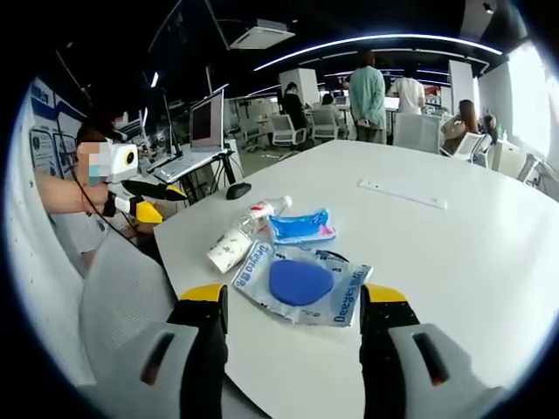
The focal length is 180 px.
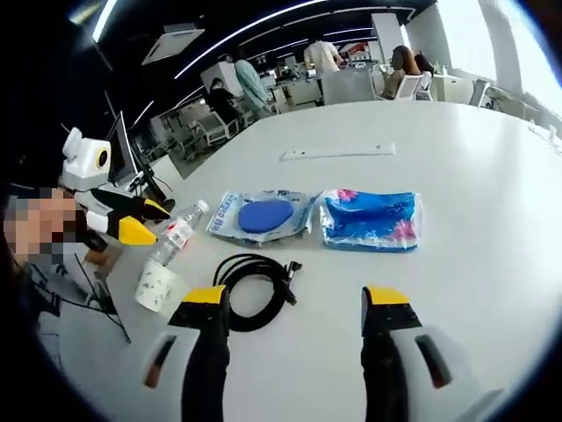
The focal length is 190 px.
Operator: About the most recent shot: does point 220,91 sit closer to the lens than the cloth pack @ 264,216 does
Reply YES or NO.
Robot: NO
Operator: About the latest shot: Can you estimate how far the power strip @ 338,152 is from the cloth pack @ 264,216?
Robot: It comes to 9.8 inches.
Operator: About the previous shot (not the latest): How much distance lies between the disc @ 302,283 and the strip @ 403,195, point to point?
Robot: Just about 16.0 inches.
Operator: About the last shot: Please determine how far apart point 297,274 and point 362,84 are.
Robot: Looks like 63.0 inches.
